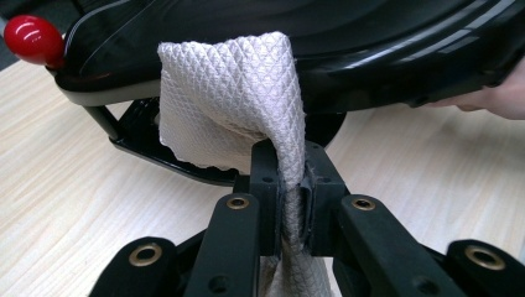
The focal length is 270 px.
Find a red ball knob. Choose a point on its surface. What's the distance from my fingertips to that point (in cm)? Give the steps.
Where the fingertips would meet: pixel (285, 166), depth ~ 11.4 cm
Red ball knob: pixel (31, 36), depth ~ 16.6 cm
Forward = object depth - fingertip depth = 16.6 - 11.4 = 5.2 cm
Right of the fingertips ~ -15.3 cm
Down from the fingertips ~ -7.8 cm
Distance = sqrt(forward**2 + right**2 + down**2) = sqrt(5.2**2 + (-15.3)**2 + (-7.8)**2) = 17.9 cm
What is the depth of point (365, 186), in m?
0.288
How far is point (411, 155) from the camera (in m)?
0.307
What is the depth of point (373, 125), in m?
0.324
